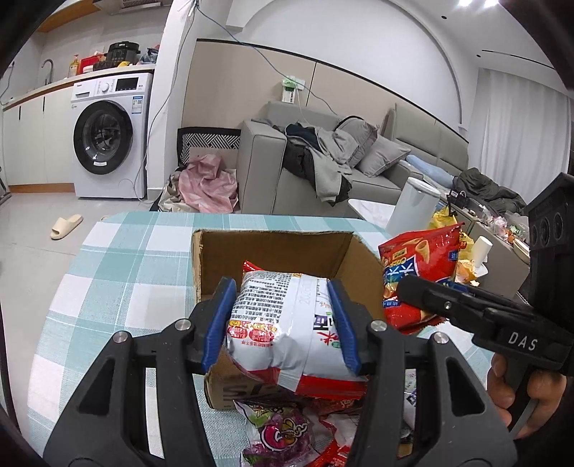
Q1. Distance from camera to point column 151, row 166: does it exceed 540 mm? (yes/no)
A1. yes

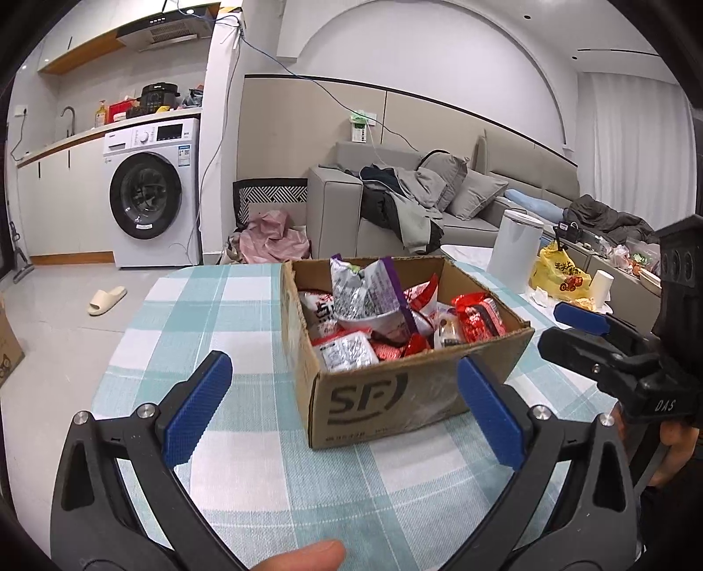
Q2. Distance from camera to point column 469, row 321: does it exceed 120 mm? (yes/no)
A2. yes

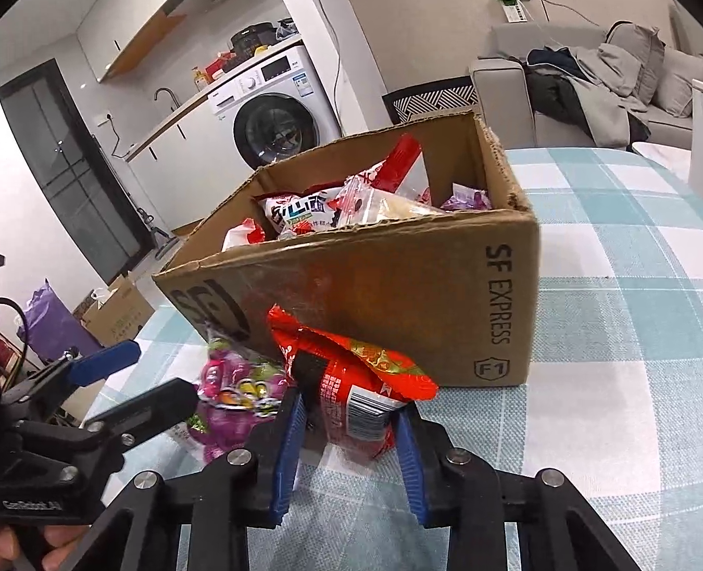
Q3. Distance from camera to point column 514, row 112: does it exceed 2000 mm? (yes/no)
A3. no

